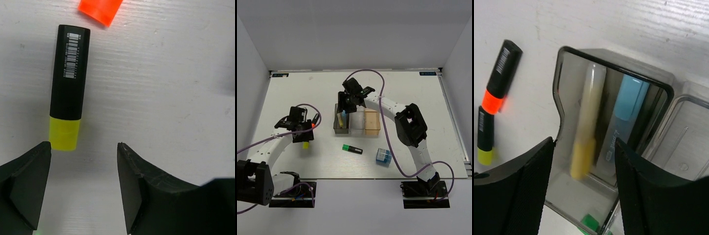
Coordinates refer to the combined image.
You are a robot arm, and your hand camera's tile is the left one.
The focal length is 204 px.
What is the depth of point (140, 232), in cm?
7.9
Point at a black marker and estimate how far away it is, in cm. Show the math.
Pixel: (68, 96)
Opposite edges: (61, 150), (74, 26)
Size in the image = √((74 - 61)² + (150 - 26)²) = 125 px
Actual size ≈ 10.4 cm
Distance from the camera = focal length × actual size / size in the image = 204 × 10.4 / 125 = 17.0 cm
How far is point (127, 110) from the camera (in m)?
0.19
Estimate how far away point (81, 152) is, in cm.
20.9
